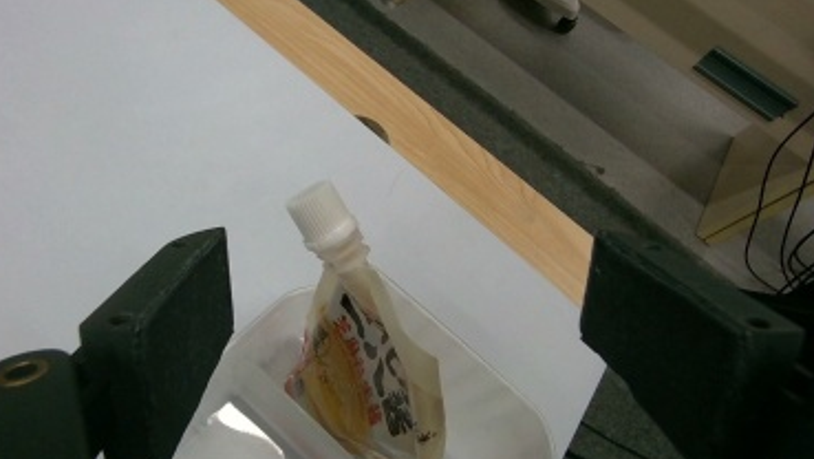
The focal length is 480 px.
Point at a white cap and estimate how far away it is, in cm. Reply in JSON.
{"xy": [325, 221], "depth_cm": 15.0}
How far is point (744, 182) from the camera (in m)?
1.34
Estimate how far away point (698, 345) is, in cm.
7.0
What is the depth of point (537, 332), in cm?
34.0
